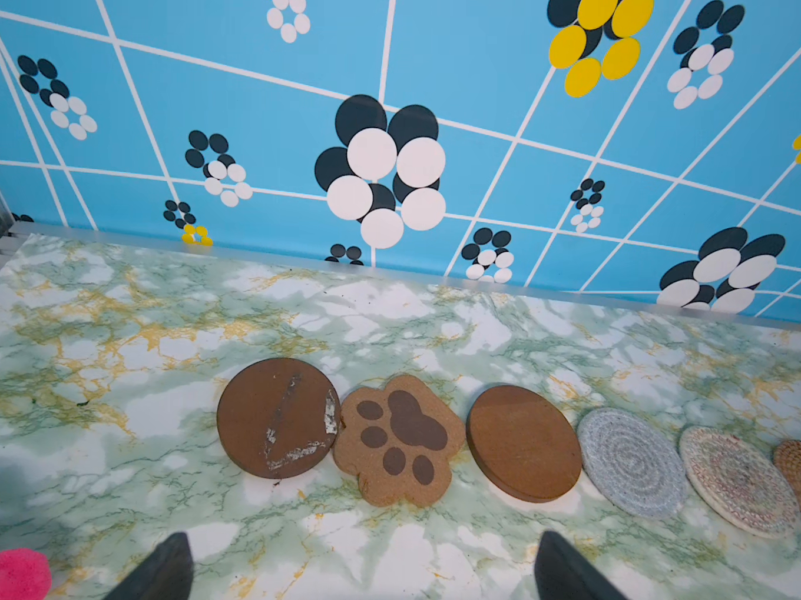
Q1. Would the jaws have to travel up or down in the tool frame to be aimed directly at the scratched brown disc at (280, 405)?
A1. Down

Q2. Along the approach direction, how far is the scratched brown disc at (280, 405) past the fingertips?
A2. 23.9 centimeters

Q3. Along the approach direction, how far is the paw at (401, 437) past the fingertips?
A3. 22.7 centimeters

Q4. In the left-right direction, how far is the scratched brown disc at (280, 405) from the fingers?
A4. Left 7.0 centimeters

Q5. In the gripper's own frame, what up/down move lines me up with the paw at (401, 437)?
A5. Down 16.5 centimeters

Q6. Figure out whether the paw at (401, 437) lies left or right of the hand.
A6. Right

